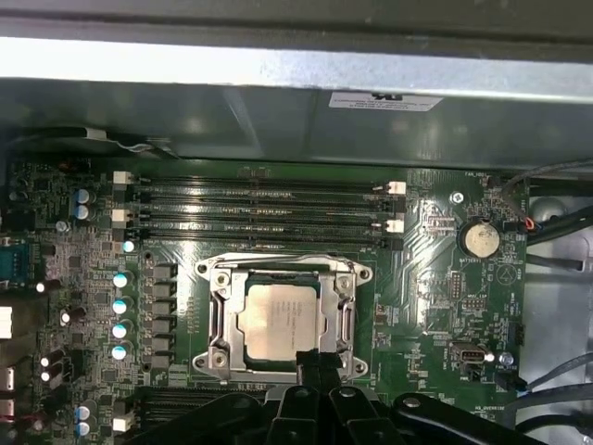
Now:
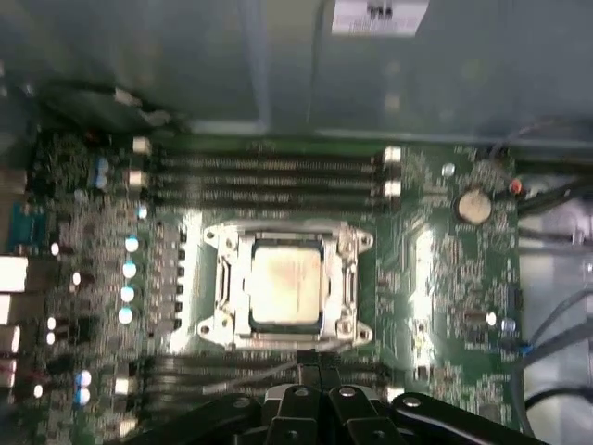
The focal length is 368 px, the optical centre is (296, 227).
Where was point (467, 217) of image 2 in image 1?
[473, 250]
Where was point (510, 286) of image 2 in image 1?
[512, 321]
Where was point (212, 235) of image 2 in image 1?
[204, 269]
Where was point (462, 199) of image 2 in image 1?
[469, 232]
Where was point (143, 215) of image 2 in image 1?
[129, 249]
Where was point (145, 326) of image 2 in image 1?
[139, 360]
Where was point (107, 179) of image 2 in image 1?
[89, 209]
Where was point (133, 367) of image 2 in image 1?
[130, 404]
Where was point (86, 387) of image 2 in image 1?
[85, 421]
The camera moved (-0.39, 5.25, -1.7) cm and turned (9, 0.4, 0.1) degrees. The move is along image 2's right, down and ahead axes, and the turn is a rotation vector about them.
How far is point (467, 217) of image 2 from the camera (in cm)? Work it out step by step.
In image 1: (473, 250)
Lens distortion: small
With the camera's turn undone = (473, 250) rotated by (-9, -0.4, -0.1) degrees = (474, 309)
Shift in y = 309 - 217 = 92 px
Pixels from centre = 309 - 227 = 82 px
Depth = (focal length * move down - pixels from centre * move ahead) / shift = (368 * 5.25 - 82 * (-1.7)) / 92 = (1932 - (-139.4)) / 92 = 2071.4 / 92 = 22.5 cm
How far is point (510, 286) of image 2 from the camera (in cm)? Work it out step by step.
In image 1: (512, 321)
Lens distortion: small
With the camera's turn undone = (512, 321) rotated by (-9, -0.4, -0.1) degrees = (521, 385)
Shift in y = 385 - 286 = 99 px
Pixels from centre = 385 - 227 = 158 px
Depth = (focal length * move down - pixels from centre * move ahead) / shift = (368 * 5.25 - 158 * (-1.7)) / 99 = (1932 - (-268.6)) / 99 = 2200.6 / 99 = 22.2 cm
